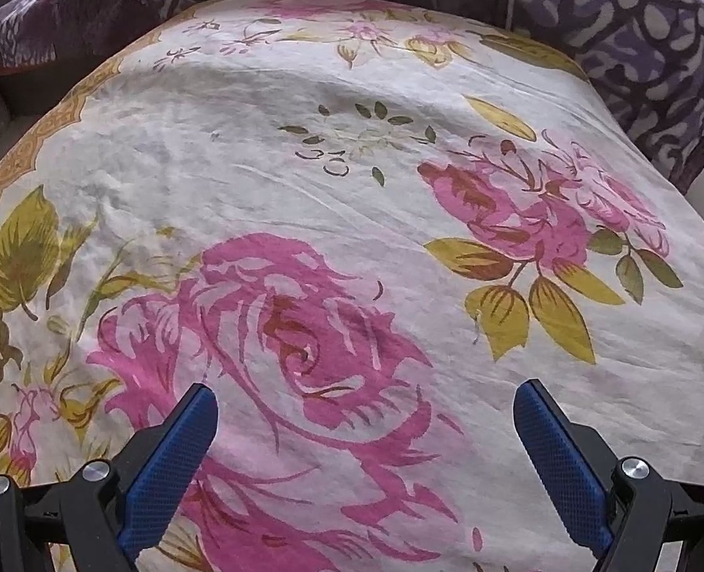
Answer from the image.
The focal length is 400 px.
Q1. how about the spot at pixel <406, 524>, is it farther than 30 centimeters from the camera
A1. no

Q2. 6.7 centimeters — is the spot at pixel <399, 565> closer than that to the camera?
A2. no

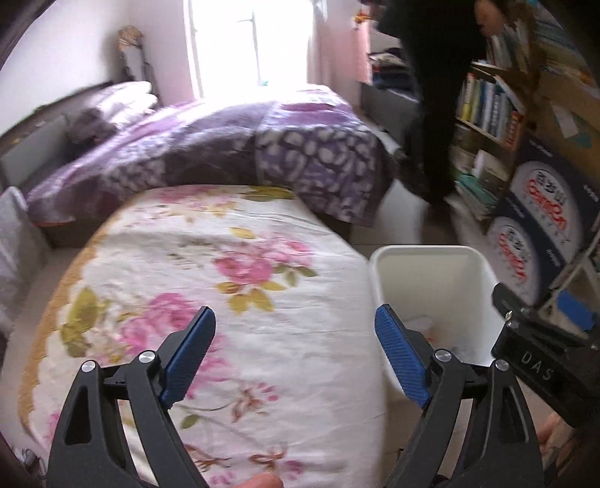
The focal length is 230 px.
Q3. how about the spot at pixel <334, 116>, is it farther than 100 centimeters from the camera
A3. no

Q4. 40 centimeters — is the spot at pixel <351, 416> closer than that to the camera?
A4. yes

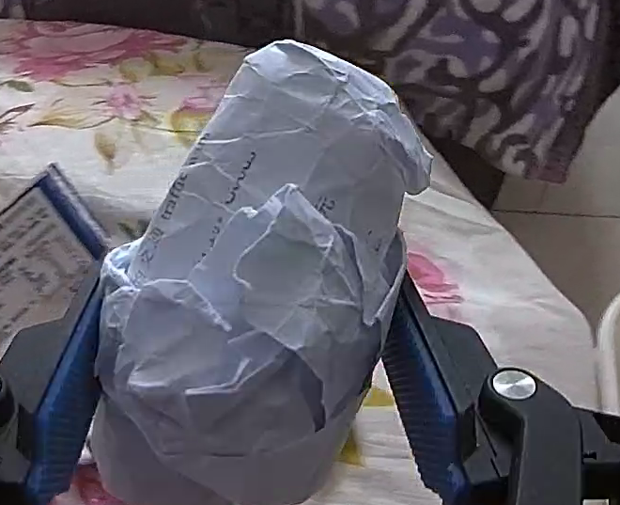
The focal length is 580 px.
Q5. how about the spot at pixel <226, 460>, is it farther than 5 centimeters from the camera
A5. yes

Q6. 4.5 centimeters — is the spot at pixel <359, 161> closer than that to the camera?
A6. no

